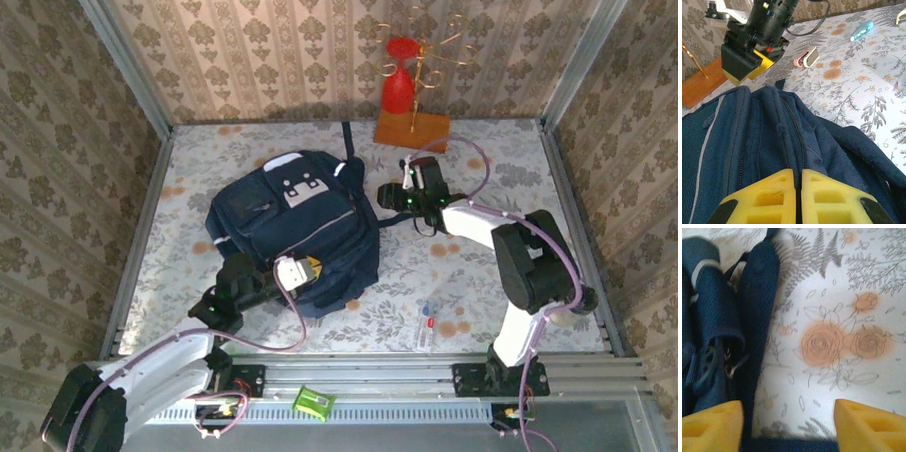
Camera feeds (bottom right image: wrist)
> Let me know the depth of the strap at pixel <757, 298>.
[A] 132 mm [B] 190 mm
[B] 190 mm
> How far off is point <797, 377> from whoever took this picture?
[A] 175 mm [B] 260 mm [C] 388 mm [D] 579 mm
[A] 175 mm
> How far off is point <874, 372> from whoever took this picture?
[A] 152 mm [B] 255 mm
[A] 152 mm
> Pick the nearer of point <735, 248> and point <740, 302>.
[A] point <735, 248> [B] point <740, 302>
[B] point <740, 302>
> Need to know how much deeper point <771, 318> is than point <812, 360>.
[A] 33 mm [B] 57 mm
[A] 33 mm
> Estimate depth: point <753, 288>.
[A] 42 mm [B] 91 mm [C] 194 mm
[C] 194 mm
